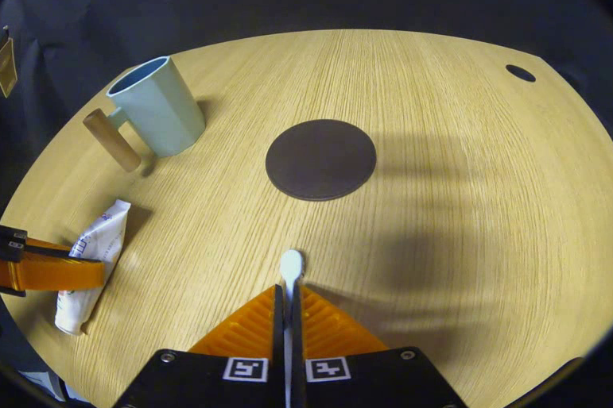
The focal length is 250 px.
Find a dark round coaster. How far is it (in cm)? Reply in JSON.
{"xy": [322, 154], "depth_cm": 19.2}
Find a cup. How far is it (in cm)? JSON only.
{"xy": [152, 97], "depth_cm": 18.3}
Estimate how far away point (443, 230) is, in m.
0.13
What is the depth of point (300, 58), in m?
0.32
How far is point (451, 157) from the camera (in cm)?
16.3
